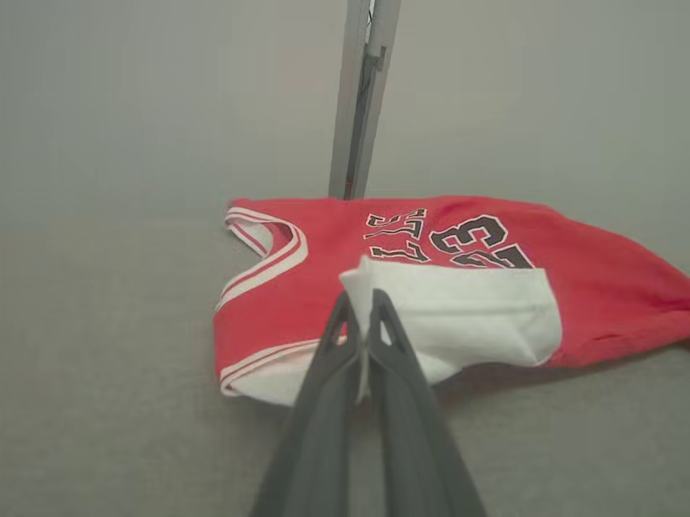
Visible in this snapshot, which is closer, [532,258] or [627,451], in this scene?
[627,451]

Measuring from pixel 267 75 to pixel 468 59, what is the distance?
0.324m

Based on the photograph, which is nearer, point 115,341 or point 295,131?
point 115,341

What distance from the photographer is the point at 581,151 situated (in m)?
0.700

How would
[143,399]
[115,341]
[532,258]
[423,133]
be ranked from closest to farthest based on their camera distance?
[143,399]
[115,341]
[532,258]
[423,133]

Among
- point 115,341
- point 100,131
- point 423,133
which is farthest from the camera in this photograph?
point 423,133

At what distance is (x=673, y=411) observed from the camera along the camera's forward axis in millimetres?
220

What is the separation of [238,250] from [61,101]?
424mm

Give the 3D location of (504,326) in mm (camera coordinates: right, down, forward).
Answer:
(69, 29, 145)

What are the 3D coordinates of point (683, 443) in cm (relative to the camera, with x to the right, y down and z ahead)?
(22.3, 12.2, 20.2)

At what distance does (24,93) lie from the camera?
0.506 metres

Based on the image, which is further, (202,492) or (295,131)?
(295,131)

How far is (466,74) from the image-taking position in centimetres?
58.6

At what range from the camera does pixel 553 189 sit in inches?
29.44

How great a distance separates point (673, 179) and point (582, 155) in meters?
0.299

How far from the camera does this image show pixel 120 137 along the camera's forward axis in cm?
56.0

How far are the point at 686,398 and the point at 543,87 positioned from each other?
57.1cm

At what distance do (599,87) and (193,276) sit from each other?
0.763 m

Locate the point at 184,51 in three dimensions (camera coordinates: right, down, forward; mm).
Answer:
(-222, -288, 507)

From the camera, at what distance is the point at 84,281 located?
27.0cm

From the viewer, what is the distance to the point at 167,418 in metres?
0.187

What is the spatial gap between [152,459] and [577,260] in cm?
35.2

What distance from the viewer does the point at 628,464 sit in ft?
0.616
